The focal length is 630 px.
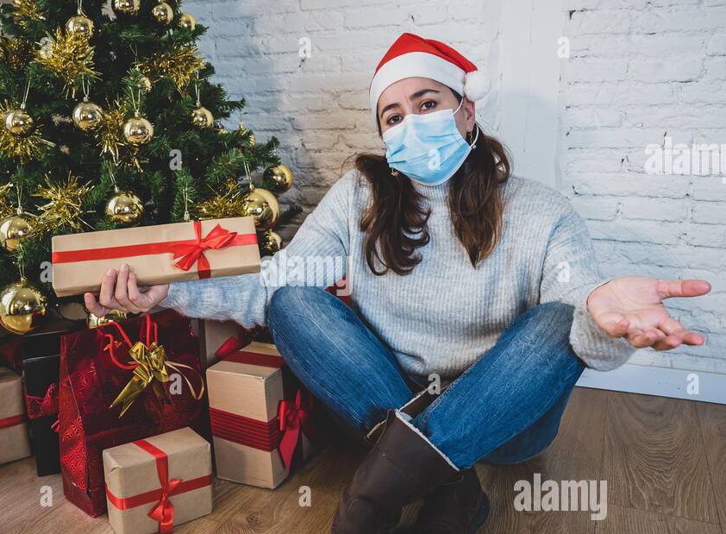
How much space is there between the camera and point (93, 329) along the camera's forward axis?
4.33 feet

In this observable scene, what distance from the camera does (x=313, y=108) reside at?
2131mm

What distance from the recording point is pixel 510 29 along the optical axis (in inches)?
74.9

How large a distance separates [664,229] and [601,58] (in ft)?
1.63

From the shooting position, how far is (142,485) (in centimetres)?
115

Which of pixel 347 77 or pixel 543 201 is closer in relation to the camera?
pixel 543 201

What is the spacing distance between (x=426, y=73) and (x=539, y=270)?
0.47m

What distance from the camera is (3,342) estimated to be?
1608 millimetres

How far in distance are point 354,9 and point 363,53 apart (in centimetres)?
14

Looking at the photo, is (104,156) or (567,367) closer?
(567,367)

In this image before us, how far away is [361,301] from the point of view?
56.2 inches

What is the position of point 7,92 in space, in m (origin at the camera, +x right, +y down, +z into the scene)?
(-0.89, -0.44, 1.55)

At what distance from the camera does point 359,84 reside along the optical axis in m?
2.07

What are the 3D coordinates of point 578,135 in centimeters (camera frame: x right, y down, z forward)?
(60, -36, 189)

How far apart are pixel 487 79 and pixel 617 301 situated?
1088 mm

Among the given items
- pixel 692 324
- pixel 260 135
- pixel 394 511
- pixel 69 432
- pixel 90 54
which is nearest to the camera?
pixel 394 511

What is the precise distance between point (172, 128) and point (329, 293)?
66 cm

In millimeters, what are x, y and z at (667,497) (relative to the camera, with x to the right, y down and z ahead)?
(644, 492, 1382)

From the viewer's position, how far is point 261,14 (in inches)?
84.8

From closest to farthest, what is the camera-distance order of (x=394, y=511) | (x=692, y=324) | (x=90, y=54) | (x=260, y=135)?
(x=394, y=511) → (x=90, y=54) → (x=692, y=324) → (x=260, y=135)

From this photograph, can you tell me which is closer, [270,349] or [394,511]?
[394,511]

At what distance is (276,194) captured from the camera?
6.09 ft

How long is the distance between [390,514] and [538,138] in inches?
48.9
